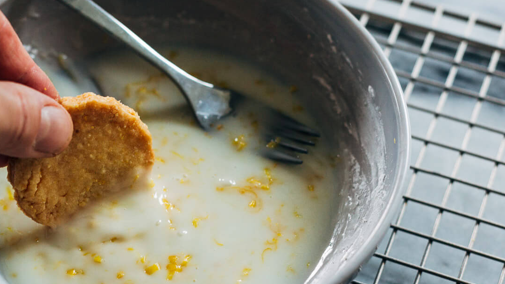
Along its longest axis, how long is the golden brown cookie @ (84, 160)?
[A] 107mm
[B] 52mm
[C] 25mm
B

